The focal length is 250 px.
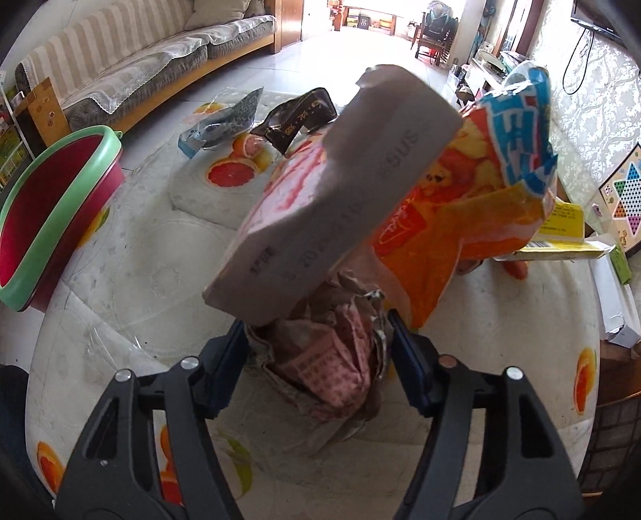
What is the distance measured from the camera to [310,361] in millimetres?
86

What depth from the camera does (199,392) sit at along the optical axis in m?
0.063

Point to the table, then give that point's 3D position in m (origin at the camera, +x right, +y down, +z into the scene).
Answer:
(119, 280), at (-0.136, 0.020, 0.127)

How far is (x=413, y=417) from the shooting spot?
0.104 m

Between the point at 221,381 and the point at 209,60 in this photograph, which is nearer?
the point at 221,381

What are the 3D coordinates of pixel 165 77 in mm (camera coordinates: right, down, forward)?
(-710, -803, 757)

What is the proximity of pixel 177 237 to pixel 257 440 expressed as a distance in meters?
0.135

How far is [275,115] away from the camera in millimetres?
145

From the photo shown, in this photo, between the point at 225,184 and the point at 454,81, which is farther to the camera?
the point at 454,81

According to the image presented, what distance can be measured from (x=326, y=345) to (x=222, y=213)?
118 millimetres

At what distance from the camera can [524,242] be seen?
0.276 feet

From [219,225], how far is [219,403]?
117mm

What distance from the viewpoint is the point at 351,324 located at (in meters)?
0.090

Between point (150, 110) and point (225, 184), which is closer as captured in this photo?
point (225, 184)

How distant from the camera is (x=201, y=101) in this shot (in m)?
1.083

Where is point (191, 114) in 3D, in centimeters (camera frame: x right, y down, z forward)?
(-14.9, -16.0, 22.9)

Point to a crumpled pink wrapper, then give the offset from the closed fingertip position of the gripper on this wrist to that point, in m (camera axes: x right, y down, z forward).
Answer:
(332, 360), offset (0.004, 0.004, -0.044)

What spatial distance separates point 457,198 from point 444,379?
0.238 feet

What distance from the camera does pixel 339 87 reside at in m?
1.249
